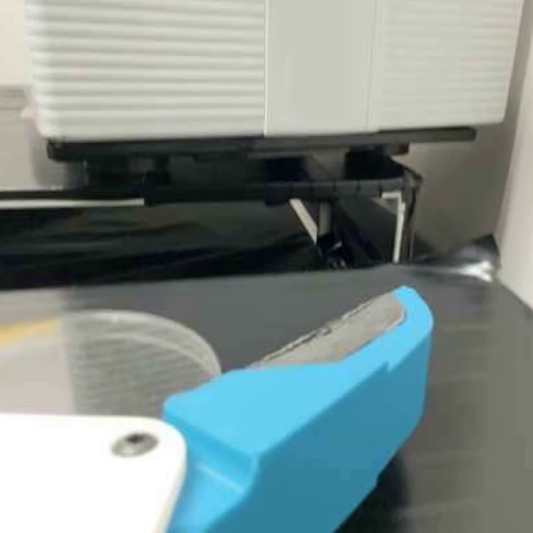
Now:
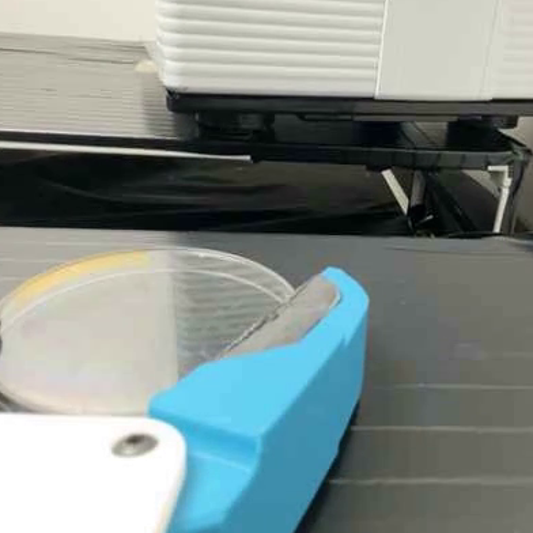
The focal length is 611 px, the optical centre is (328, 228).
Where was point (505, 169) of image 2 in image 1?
[398, 195]
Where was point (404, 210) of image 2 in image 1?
[314, 239]
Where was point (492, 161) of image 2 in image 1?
[386, 188]
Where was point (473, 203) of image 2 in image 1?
[378, 228]
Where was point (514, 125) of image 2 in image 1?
[406, 152]
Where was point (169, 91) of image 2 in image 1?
[48, 141]
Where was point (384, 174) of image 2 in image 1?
[293, 205]
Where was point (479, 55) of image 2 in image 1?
[362, 88]
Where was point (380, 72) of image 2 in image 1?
[267, 109]
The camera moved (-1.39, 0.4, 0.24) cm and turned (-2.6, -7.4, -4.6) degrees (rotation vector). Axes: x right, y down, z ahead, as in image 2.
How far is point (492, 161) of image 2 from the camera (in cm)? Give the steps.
Match in image 1: (386, 188)
Lens distortion: small
Corrected for the turn = (386, 188) rotated by (2.6, 7.4, 4.6) degrees = (472, 167)
Shift in x = 472 - 492 = -20 px
Pixels from centre = 472 - 328 = 144 px
Depth = (focal length × move right - pixels from centre × move ahead) / shift = (611 × (-1.39) - 144 × 0.24) / (-20) = (-849.29 - 34.56) / (-20) = -883.85 / (-20) = 44.2 cm
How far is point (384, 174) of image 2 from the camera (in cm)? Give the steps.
Match in image 1: (293, 205)
Lens distortion: small
Corrected for the turn = (293, 205) rotated by (2.6, 7.4, 4.6) degrees = (375, 178)
Shift in x = 375 - 384 = -9 px, too small to triangulate
Depth ≈ 87.0 cm
